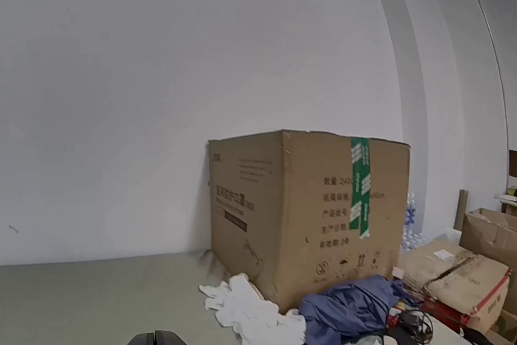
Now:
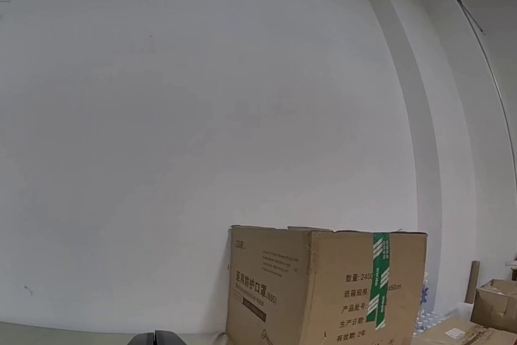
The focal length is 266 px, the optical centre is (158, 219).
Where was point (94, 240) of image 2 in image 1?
[70, 168]
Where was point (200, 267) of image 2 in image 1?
[179, 184]
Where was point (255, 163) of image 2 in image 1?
[229, 77]
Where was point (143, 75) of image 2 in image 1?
[105, 0]
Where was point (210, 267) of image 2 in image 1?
[189, 184]
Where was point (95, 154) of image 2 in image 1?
[62, 83]
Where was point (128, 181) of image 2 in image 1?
[98, 105]
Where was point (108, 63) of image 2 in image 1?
out of view
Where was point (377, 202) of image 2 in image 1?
[359, 119]
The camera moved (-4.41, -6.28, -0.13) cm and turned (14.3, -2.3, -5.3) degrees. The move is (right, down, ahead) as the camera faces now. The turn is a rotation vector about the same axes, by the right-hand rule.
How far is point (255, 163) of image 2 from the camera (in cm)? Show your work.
Match in image 1: (229, 77)
Lens distortion: too large to triangulate
Depth by eye ≈ 117.7 cm
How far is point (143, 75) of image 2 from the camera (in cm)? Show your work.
Match in image 1: (105, 0)
Lens distortion: too large to triangulate
Depth by eye ≈ 115.6 cm
